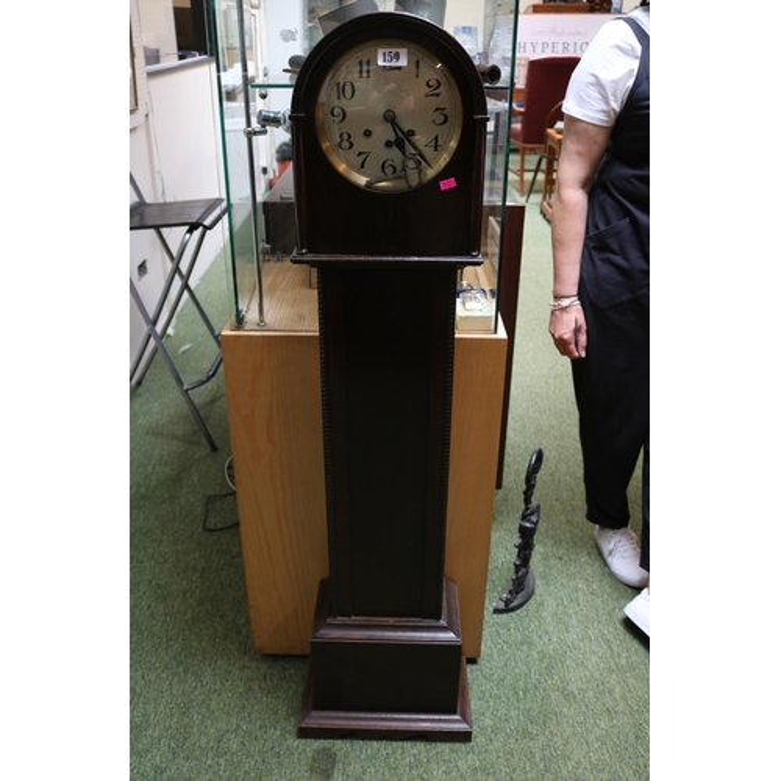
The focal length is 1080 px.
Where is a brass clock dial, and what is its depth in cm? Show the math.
Pixel: (389, 116)
Endpoints: (386, 39), (392, 192)
Apparent size = √((392 - 386)² + (192 - 39)²) = 153 px
Actual size ≈ 24.9 cm
Depth = focal length × actual size / apparent size = 1080 × 24.9 / 153 = 175.8 cm
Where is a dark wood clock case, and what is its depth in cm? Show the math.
Pixel: (385, 414)
Endpoints: (385, 733), (391, 14)
Apparent size = √((391 - 385)² + (733 - 14)²) = 719 px
Actual size ≈ 131.0 cm
Depth = focal length × actual size / apparent size = 1080 × 131.0 / 719 = 196.8 cm
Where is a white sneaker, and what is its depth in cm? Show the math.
Pixel: (622, 555)
Endpoints: (603, 527), (642, 586)
Apparent size = √((642 - 603)² + (586 - 527)²) = 71 px
Actual size ≈ 17.1 cm
Depth = focal length × actual size / apparent size = 1080 × 17.1 / 71 = 260.1 cm
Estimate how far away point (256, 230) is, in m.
2.065
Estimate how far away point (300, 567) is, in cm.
226.0
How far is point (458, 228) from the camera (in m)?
1.805
